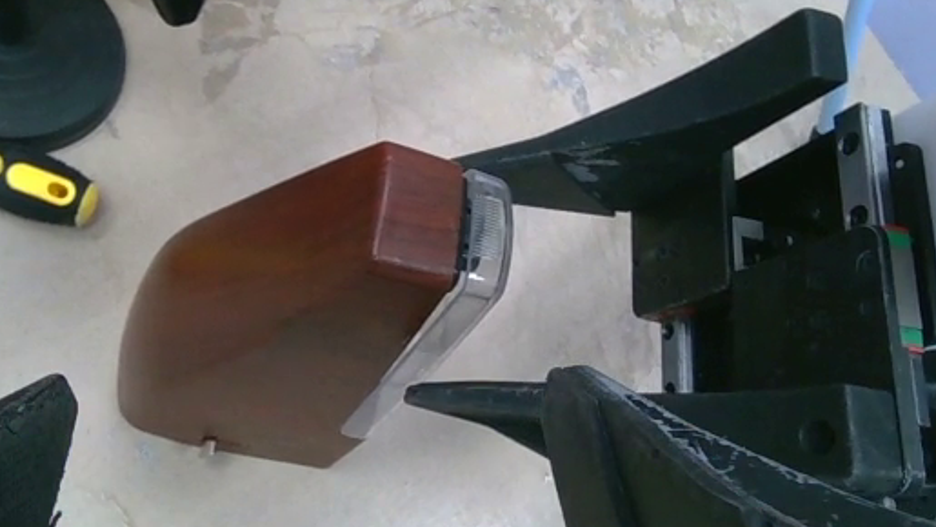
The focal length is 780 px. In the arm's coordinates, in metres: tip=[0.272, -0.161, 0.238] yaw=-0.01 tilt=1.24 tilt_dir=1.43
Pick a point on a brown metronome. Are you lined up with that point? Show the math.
Brown metronome: pixel (308, 298)
Spot straight below the gripper: (154, 486)
Error right in the picture: about 0.017 m
Error up in the picture: about 0.038 m
Picture right, in the arm's axes = (cos(yaw), sin(yaw)) = (cos(-0.01), sin(-0.01)) = (1.000, -0.010)
Picture up, in the arm's axes = (-sin(yaw), cos(yaw)) = (0.010, 1.000)
Move = error right * picture right + error up * picture up = 0.017 * (1.000, -0.010) + 0.038 * (0.010, 1.000) = (0.017, 0.038) m
Goal = tip + move = (0.272, -0.161) + (0.017, 0.038) = (0.289, -0.123) m
Distance to move = sqrt(0.017^2 + 0.038^2) = 0.042 m
Lined up (within 0.02 m)? 0.042 >= 0.02, so no
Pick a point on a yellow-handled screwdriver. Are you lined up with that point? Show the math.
Yellow-handled screwdriver: pixel (13, 177)
Spot straight below the gripper: (154, 486)
Error right in the picture: about -0.076 m
Error up in the picture: about 0.121 m
Picture right, in the arm's axes = (cos(yaw), sin(yaw)) = (cos(-0.01), sin(-0.01)) = (1.000, -0.010)
Picture up, in the arm's axes = (-sin(yaw), cos(yaw)) = (0.010, 1.000)
Move = error right * picture right + error up * picture up = -0.076 * (1.000, -0.010) + 0.121 * (0.010, 1.000) = (-0.075, 0.122) m
Goal = tip + move = (0.272, -0.161) + (-0.075, 0.122) = (0.197, -0.039) m
Distance to move = sqrt((-0.075)^2 + 0.122^2) = 0.143 m
Lined up (within 0.02 m)? 0.143 >= 0.02, so no
